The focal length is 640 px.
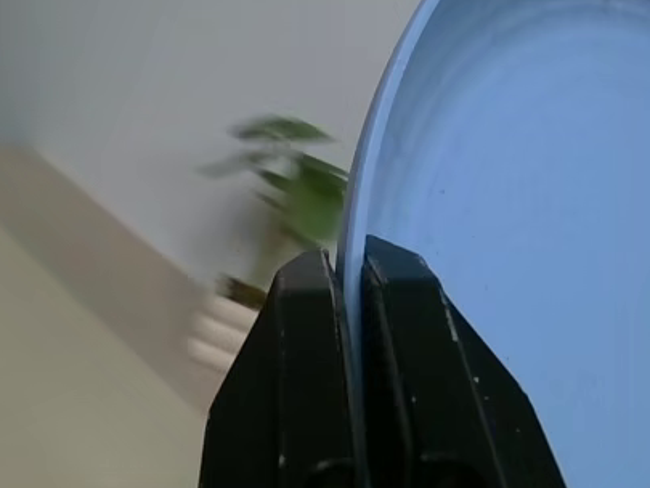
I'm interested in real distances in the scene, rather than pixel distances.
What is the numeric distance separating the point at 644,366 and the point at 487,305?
0.044 meters

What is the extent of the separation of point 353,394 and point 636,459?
9.2 cm

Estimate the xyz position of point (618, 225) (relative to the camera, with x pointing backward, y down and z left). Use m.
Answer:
(-0.144, -0.004, -0.065)

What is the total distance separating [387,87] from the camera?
9.2 centimetres

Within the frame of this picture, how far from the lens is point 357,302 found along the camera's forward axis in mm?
82

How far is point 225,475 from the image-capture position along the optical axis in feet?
0.202

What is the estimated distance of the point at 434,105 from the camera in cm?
12.2

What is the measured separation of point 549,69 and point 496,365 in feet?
0.296

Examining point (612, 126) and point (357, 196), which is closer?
point (357, 196)

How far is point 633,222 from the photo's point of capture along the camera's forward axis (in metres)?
0.147

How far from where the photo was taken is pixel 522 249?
0.426ft

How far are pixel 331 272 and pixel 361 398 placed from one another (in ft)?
0.053

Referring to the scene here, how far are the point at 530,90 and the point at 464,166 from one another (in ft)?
0.085

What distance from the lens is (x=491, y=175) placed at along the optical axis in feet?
0.425

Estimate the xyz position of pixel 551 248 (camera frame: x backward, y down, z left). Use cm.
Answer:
(-13.4, 0.1, -4.6)

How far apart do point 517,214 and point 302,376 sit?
0.078m

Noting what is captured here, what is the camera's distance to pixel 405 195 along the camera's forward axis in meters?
0.117

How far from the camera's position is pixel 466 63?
0.126 meters

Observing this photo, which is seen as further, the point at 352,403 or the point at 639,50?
the point at 639,50

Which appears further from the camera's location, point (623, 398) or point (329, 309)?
point (623, 398)

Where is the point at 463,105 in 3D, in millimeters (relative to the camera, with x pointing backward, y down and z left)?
(-127, -28, -27)
